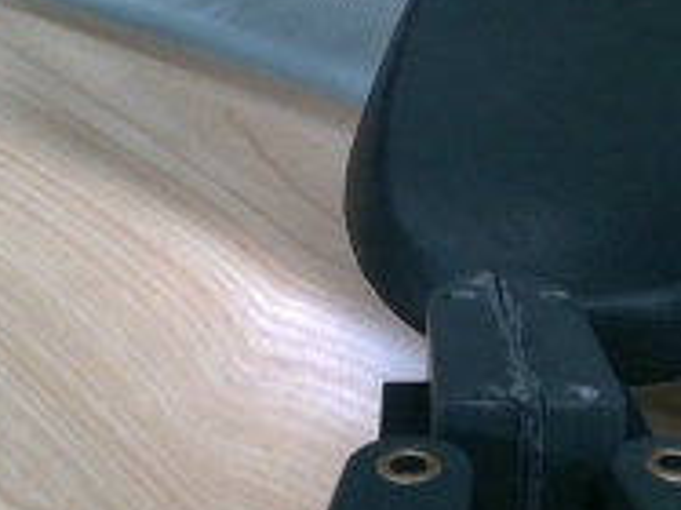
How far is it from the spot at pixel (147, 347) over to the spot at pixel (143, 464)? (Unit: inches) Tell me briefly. Roughly 1.0 inches in a straight line.
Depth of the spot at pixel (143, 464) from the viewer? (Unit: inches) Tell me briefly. It's 6.3 inches away.
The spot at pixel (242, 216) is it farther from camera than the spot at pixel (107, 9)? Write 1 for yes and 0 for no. 0
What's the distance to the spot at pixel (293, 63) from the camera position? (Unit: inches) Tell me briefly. 7.7 inches.
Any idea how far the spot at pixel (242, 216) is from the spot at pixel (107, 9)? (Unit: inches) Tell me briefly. Just about 3.5 inches.
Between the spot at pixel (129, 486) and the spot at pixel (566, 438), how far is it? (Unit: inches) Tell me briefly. approx 4.3 inches
